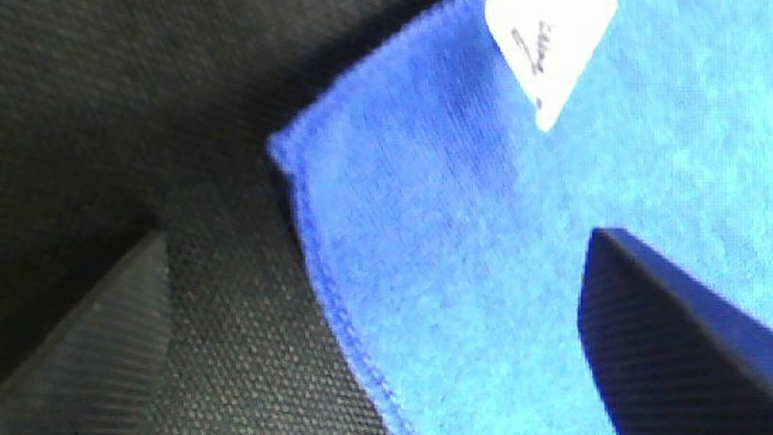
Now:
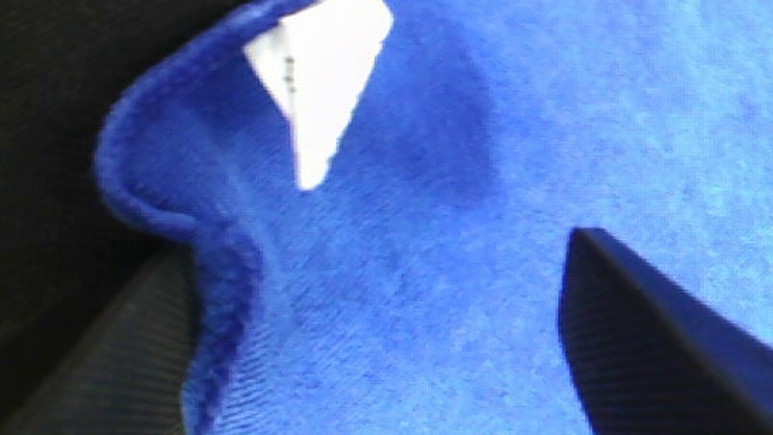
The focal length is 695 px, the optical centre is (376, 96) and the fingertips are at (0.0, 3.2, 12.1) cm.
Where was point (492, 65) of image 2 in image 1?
[661, 39]
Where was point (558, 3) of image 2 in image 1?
out of view
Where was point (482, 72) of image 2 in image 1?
[652, 44]
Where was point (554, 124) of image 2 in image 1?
[702, 97]
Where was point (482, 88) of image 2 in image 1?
[650, 58]
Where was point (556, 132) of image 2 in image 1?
[702, 104]
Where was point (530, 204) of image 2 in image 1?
[675, 164]
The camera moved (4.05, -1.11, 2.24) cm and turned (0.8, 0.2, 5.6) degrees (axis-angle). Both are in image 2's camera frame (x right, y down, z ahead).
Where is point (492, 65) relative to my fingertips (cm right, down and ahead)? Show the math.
In image 1: (661, 39)
Lens distortion: small
Corrected for the turn = (661, 39) rotated by (-0.8, -0.2, -5.6) degrees = (651, 21)
Shift in x = 651 - 492 = 159 px
Pixels from centre = 651 - 376 = 275 px
Depth = (focal length * move right - pixels from centre * move ahead) / shift = (695 * 4.05 - 275 * 2.24) / 159 = (2814.75 - 616) / 159 = 2198.75 / 159 = 13.8 cm
Right of the camera = (x - centre x) * depth / focal length = (492 - 376) * 13.8 / 695 = 2.3 cm
Down from the camera = (y - centre y) * depth / focal length = (65 - 96) * 13.8 / 695 = -0.6 cm
From the fingertips = (right, down, depth) - fingertips = (2.3, -0.6, 13.8) - (0.0, 3.2, 12.1) = (2.3, -3.8, 1.7) cm
Between the fingers? no
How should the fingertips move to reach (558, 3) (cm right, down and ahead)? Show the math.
In image 1: out of view, so can't triangulate
Depth ~ 14.4 cm
Right of the camera = (x - centre x) * depth / focal length = (558 - 376) * 14.4 / 695 = 3.8 cm
Down from the camera = (y - centre y) * depth / focal length = (3 - 96) * 14.4 / 695 = -1.9 cm
From the fingertips = (right, down, depth) - fingertips = (3.8, -1.9, 14.4) - (0.0, 3.2, 12.1) = (3.8, -5.1, 2.3) cm
Between the fingers? no
